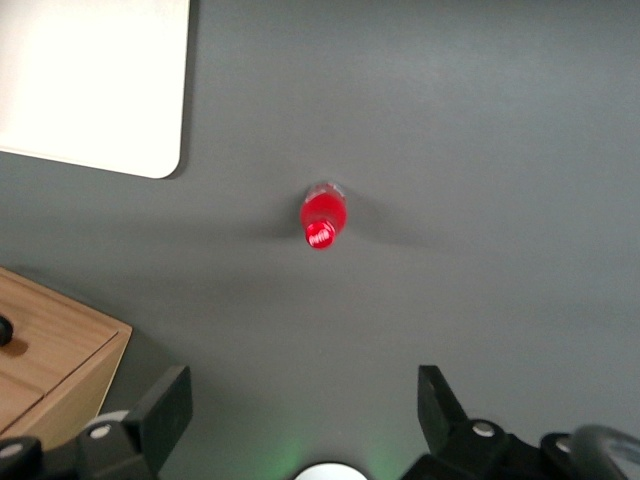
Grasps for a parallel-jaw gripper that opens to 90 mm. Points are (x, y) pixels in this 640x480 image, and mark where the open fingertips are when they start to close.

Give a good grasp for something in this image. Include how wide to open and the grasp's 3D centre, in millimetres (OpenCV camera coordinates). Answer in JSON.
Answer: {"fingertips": [[296, 213], [349, 232]], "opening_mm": 58, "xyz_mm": [-2, -18, 402]}

